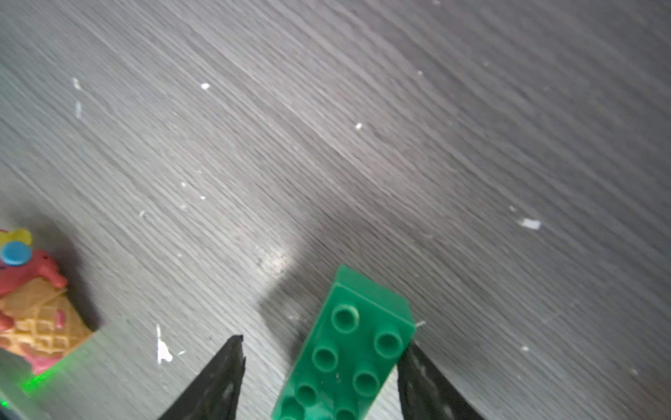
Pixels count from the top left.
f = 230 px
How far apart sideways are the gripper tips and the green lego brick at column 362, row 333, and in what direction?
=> Should be 13 mm right.
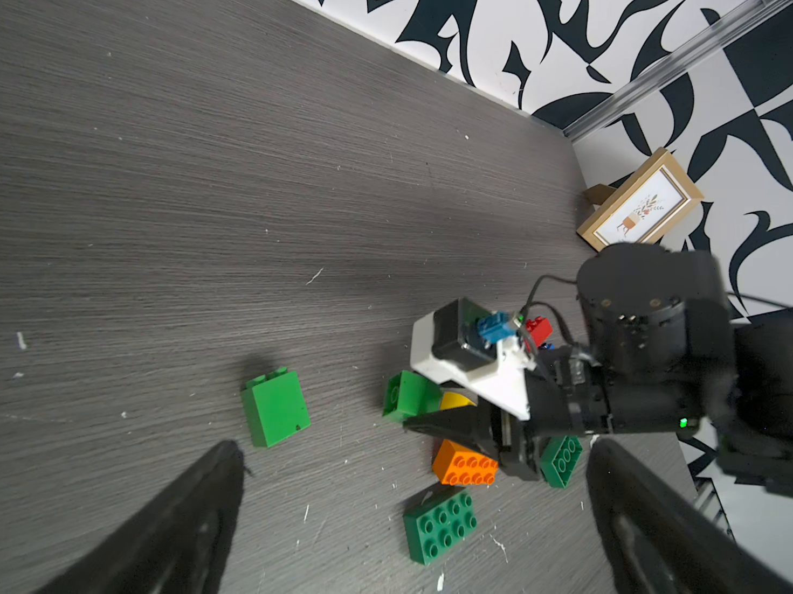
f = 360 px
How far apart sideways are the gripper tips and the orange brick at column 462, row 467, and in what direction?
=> Should be 48 mm right.
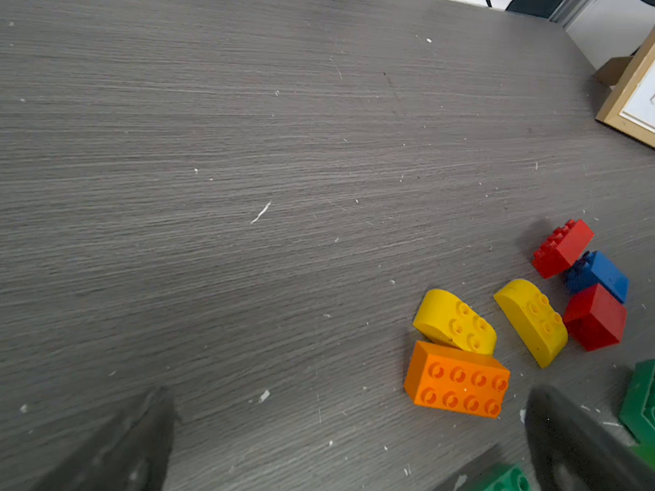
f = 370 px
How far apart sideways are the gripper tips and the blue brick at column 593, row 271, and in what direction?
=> Should be 226 mm right.
